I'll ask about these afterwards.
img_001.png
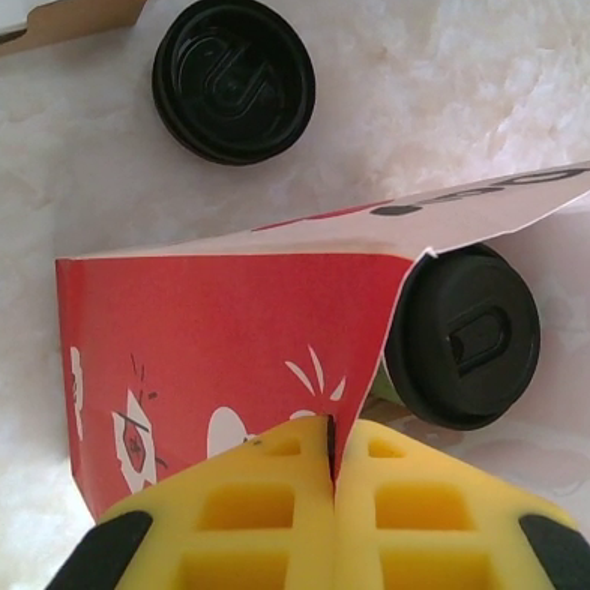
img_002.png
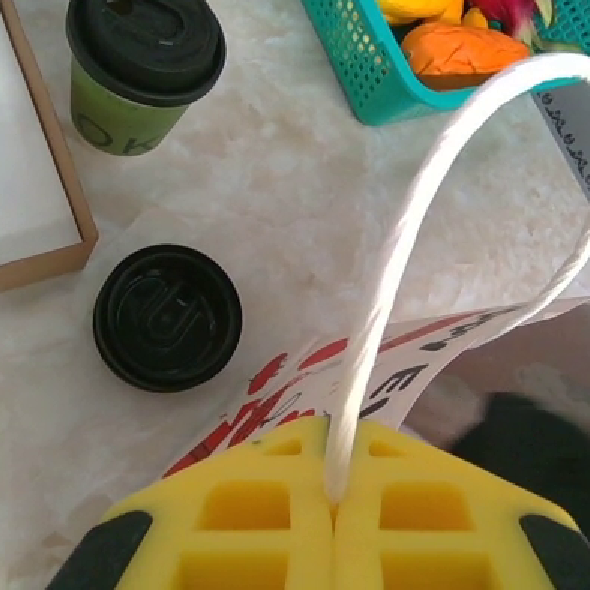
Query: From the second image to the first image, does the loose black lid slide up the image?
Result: Yes
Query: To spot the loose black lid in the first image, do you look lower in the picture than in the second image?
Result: No
